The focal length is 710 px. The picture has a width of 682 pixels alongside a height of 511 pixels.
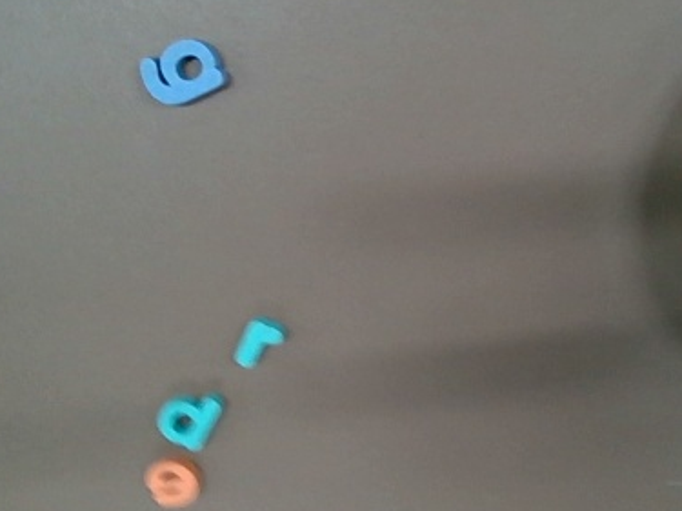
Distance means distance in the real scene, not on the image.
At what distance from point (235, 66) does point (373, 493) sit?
0.229 metres

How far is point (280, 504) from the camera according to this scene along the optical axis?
0.381 metres

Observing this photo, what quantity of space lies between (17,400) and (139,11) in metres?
0.203

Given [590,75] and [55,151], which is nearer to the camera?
[590,75]

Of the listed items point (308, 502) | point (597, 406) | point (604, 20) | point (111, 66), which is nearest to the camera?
point (604, 20)

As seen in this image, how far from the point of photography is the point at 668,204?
0.325m

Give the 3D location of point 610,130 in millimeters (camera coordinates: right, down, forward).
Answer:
(125, -58, 319)

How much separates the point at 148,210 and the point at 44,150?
2.06 inches

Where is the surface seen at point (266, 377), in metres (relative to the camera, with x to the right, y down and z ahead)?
(-0.037, 0.062, 0.362)

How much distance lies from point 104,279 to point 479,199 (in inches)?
7.27

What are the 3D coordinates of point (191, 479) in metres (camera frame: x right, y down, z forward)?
(-0.078, 0.118, 0.372)

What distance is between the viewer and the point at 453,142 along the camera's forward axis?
0.326 metres

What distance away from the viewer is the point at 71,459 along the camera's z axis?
381mm

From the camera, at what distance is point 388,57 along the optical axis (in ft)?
1.048

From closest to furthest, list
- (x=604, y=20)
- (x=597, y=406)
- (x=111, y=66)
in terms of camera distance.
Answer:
(x=604, y=20)
(x=111, y=66)
(x=597, y=406)

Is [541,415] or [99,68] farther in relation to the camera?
[541,415]

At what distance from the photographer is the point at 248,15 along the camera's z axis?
319mm

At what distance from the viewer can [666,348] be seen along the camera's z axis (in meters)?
0.344

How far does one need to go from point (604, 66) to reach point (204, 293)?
0.217m

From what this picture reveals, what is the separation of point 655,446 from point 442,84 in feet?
0.726

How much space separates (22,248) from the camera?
13.89 inches

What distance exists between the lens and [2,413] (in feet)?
1.234
